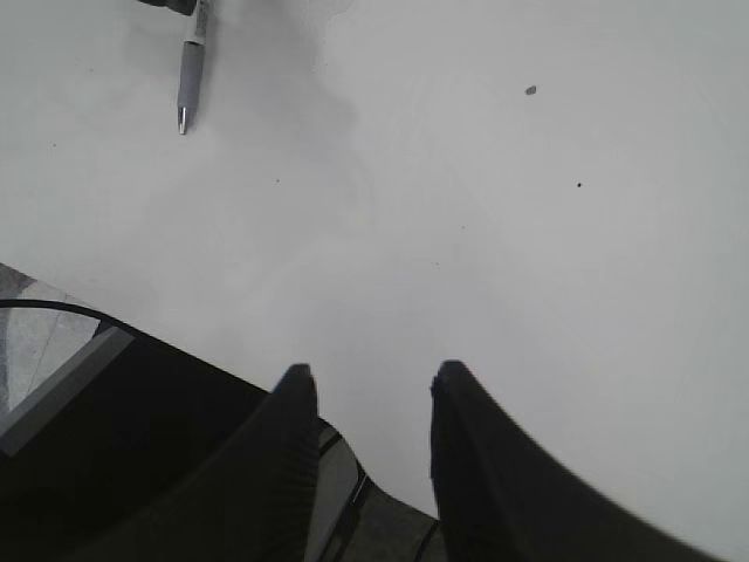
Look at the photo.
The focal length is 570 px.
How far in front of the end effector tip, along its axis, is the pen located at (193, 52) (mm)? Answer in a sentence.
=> Projected onto the approach axis, the distance from the fingertips to the pen located at (193, 52) comes to 278 millimetres.
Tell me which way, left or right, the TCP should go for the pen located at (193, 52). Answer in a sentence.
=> With the gripper as reference, the pen located at (193, 52) sits to the left.
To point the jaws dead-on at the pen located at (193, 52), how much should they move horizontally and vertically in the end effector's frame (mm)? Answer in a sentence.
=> To center the pen located at (193, 52) on the tool axis, the gripper moves 103 millimetres left and 42 millimetres up.
